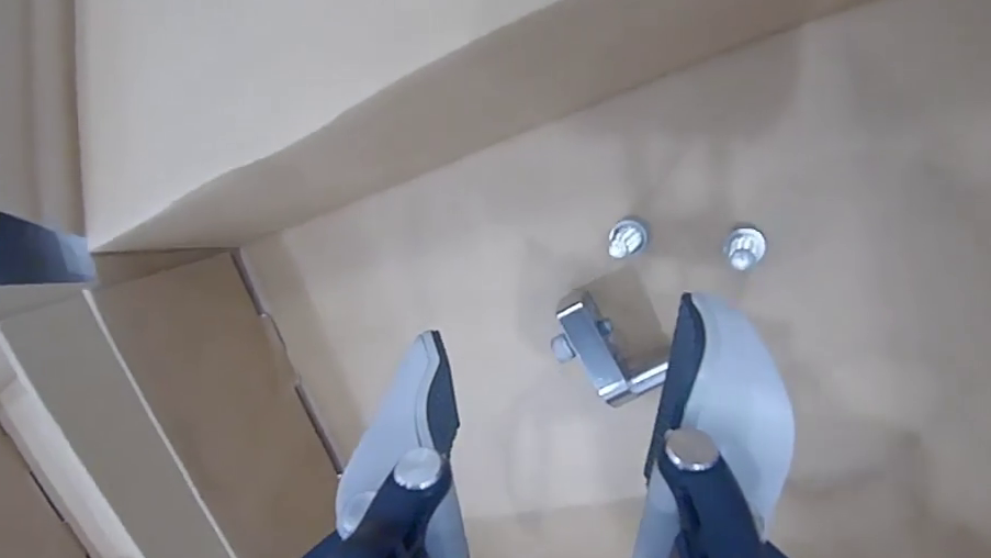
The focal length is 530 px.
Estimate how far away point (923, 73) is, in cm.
13.4
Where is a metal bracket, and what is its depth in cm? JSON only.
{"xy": [583, 337], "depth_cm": 16.9}
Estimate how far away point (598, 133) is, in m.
0.169
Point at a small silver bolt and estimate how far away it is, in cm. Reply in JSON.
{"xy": [743, 249], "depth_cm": 15.7}
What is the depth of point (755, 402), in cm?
9.5
